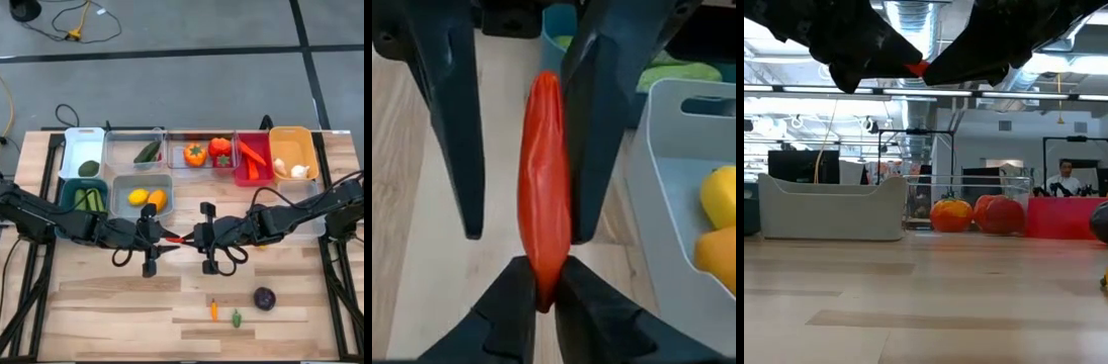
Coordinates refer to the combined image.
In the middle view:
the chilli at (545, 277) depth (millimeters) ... 96
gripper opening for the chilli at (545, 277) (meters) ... 0.013
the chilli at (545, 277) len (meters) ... 0.058
